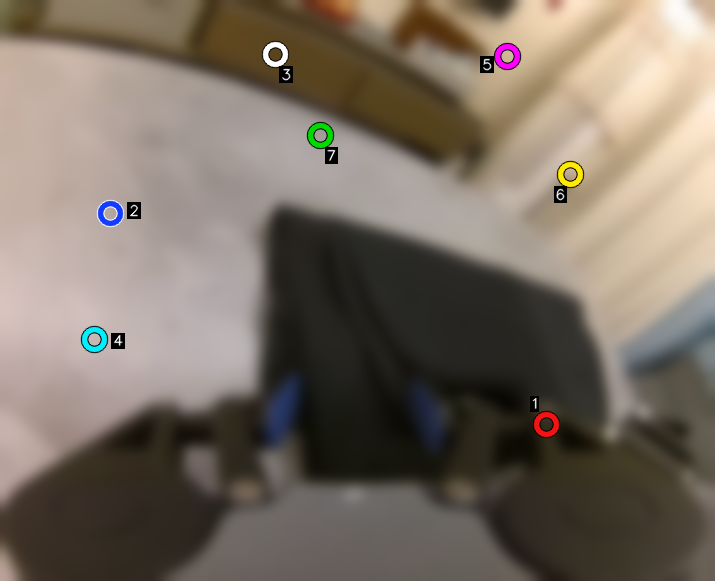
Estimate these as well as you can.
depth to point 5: 136.6 cm
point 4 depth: 11.9 cm
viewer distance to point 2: 15.4 cm
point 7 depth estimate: 32.6 cm
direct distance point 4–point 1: 16.3 cm
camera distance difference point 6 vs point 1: 136.3 cm
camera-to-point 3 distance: 96.0 cm
